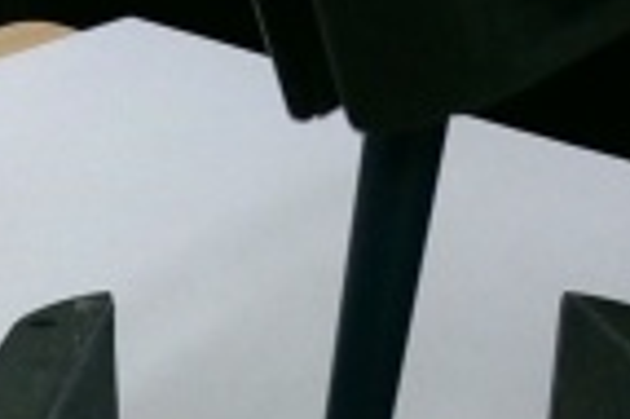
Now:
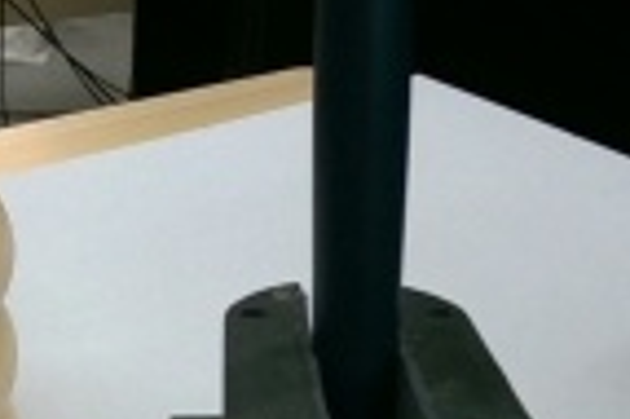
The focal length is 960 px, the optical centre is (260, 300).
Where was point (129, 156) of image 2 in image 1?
out of view
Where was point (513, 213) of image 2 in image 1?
[210, 144]
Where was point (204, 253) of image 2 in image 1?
out of view
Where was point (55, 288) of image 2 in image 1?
out of view
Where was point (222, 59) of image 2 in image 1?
out of view
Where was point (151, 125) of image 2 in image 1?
out of view
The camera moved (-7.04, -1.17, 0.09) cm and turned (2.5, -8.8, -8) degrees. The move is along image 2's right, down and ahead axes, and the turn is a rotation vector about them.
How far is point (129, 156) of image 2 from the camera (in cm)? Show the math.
Match in image 1: out of view, so can't triangulate
Depth by eye ≈ 50.4 cm
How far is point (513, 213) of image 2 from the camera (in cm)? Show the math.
Match in image 1: (210, 144)
Lens distortion: small
Corrected for the turn = (210, 144) rotated by (-2.5, 8.8, 8) degrees = (377, 191)
Shift in x = 377 - 513 = -136 px
Pixels from centre = 377 - 260 = 117 px
Depth = (focal length * move right - pixels from centre * move ahead) / shift = (960 * (-7.04) - 117 * 0.09) / (-136) = (-6758.4 - 10.53) / (-136) = -6768.93 / (-136) = 49.8 cm
